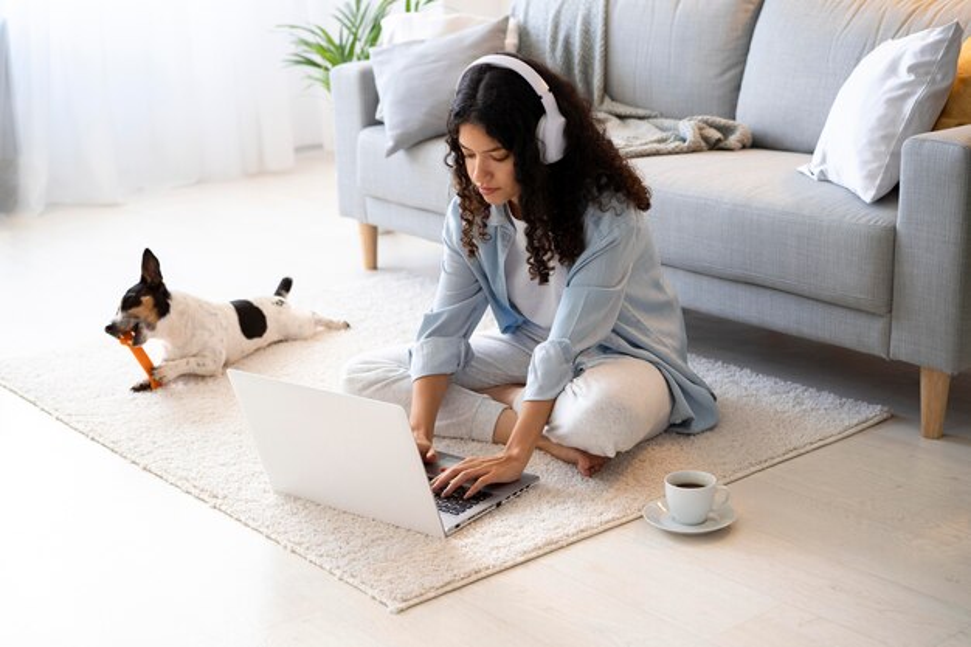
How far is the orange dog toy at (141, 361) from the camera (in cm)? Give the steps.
Edges: (125, 334), (158, 388)
Actual size ≈ 14.4 cm
Size in the image = √((158 - 125)² + (388 - 334)²) = 63 px
Focal length ≈ 1370 px
Depth = focal length × actual size / size in the image = 1370 × 14.4 / 63 = 313.1 cm
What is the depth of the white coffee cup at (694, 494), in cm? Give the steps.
Edges: (691, 469), (691, 525)
Actual size ≈ 9.1 cm
Size in the image = 525 - 469 = 56 px
Depth = focal length × actual size / size in the image = 1370 × 9.1 / 56 = 222.6 cm
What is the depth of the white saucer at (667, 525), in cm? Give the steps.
Edges: (643, 517), (736, 518)
Actual size ≈ 15.3 cm
Size in the image = √((736 - 643)² + (518 - 517)²) = 93 px
Depth = focal length × actual size / size in the image = 1370 × 15.3 / 93 = 225.4 cm
